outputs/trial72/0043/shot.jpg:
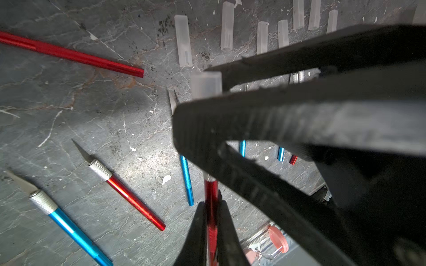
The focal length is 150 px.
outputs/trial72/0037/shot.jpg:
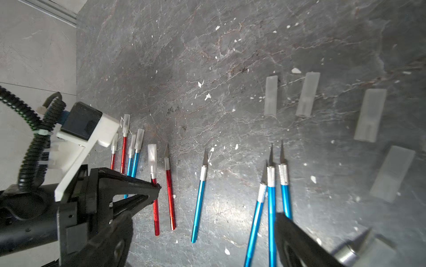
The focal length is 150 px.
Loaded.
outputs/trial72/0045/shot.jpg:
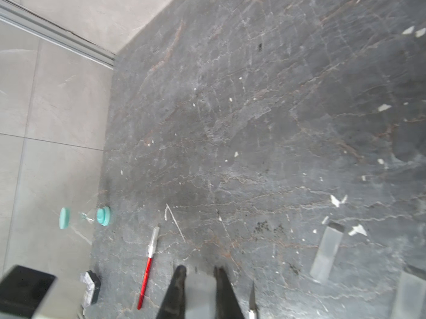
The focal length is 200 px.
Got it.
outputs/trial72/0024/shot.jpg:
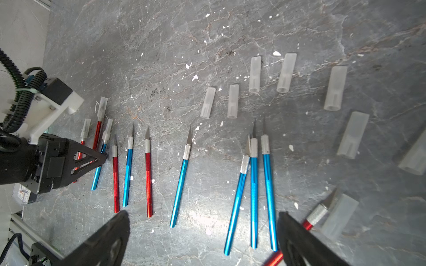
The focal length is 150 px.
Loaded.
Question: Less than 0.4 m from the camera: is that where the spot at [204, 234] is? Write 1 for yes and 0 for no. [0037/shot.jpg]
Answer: 1

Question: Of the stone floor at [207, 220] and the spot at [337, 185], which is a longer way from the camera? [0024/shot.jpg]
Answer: The stone floor at [207, 220]

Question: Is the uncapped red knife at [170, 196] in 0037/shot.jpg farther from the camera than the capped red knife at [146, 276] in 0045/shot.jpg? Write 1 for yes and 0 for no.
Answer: 0

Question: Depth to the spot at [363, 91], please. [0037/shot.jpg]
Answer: 0.130 m

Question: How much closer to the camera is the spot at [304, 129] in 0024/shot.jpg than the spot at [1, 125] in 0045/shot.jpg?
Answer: 0.317 m

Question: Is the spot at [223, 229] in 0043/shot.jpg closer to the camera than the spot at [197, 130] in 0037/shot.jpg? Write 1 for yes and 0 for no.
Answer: 1

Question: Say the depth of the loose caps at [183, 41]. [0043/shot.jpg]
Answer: 0.137 m

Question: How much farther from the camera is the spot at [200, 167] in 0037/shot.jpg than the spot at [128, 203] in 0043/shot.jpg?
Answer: 0.069 m

